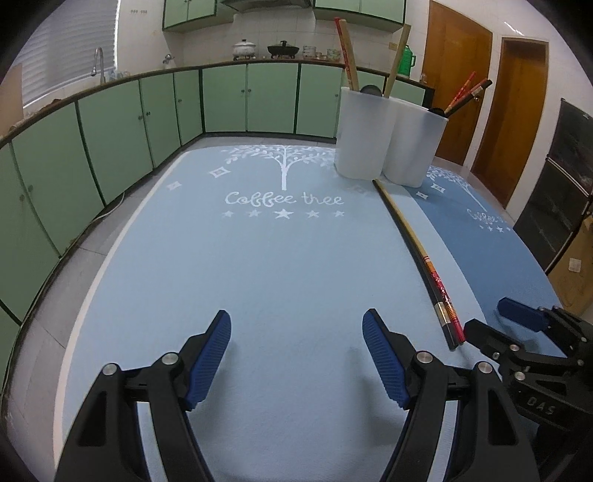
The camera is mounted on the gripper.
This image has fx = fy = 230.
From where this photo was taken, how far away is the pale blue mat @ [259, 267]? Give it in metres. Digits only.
0.176
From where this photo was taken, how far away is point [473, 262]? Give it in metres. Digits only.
0.198
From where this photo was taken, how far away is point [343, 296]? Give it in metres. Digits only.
0.162
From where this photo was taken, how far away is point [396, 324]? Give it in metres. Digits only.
0.147
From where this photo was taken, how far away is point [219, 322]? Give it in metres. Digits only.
0.102
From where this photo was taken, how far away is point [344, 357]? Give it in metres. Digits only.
0.129
